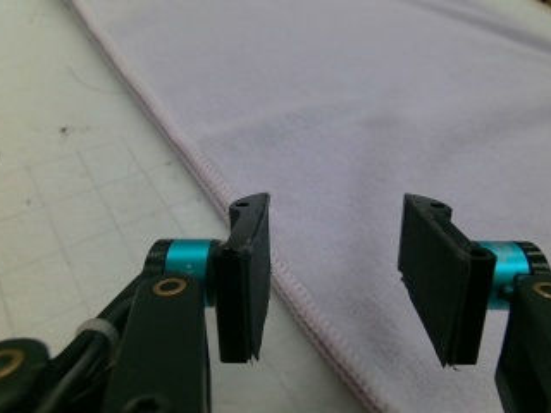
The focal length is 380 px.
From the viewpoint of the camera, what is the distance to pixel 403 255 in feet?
0.337

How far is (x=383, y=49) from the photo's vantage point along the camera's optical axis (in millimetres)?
276

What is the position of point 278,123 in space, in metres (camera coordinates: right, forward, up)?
(0.002, 0.201, 0.045)

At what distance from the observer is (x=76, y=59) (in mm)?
217

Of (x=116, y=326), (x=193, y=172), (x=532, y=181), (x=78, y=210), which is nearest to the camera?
(x=116, y=326)

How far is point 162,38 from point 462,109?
0.199 meters

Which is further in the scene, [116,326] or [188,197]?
[188,197]

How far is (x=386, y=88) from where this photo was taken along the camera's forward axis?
0.240 meters

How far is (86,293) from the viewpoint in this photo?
0.423 ft

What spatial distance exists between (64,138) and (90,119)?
0.016 meters

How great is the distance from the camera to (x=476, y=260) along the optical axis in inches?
2.72

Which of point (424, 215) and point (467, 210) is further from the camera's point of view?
point (467, 210)

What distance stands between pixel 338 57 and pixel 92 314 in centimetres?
21.8

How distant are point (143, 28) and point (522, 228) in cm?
25.3

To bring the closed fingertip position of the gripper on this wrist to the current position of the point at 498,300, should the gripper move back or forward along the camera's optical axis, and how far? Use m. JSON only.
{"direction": "back", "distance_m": 0.038}

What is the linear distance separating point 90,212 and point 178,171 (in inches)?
1.55

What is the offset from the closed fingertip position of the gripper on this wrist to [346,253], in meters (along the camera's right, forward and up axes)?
(0.012, 0.038, -0.012)

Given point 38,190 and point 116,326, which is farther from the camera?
point 38,190

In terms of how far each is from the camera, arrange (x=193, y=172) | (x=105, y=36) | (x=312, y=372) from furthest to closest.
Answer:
(x=105, y=36) → (x=193, y=172) → (x=312, y=372)

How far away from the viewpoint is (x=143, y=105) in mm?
197

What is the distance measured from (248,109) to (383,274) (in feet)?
0.379

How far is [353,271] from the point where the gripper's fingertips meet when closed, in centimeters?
4.0

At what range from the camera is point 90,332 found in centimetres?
6.6

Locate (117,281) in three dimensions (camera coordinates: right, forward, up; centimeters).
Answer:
(-5.4, 13.3, -2.6)

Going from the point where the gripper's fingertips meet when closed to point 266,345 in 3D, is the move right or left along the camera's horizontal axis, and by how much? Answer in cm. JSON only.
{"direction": "left", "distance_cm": 2.0}

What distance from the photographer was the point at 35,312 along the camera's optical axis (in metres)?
0.123

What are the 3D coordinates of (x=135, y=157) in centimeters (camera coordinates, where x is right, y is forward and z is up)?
(-6.3, 17.2, 2.2)
